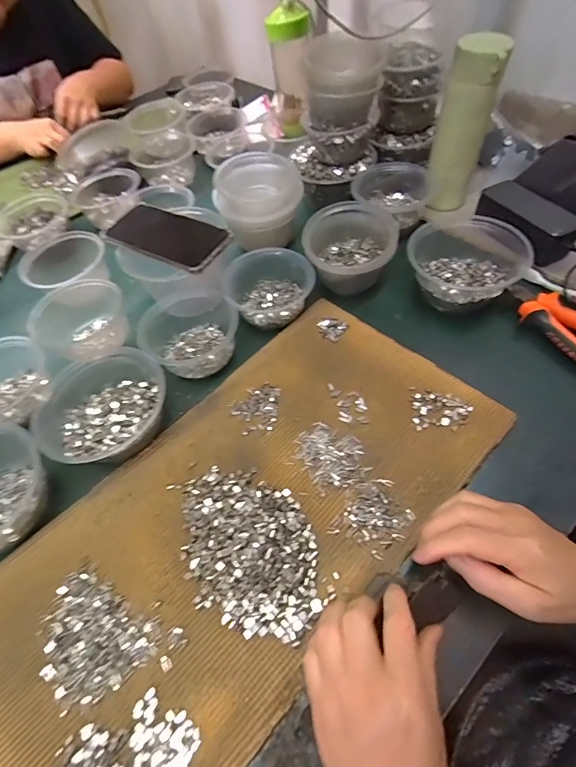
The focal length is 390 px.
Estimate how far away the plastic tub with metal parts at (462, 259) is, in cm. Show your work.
Edges: (406, 256), (534, 256)
True span ≈ 16.4 cm
Span in pixels = 534 - 406 = 128 px
Distance = focal length * true span / span in pixels = 390 * 16.4 / 128 = 50.0 cm
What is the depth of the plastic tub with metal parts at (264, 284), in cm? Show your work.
Edges: (224, 285), (315, 285)
True span ≈ 11.9 cm
Span in pixels = 315 - 224 = 91 px
Distance = focal length * true span / span in pixels = 390 * 11.9 / 91 = 51.0 cm
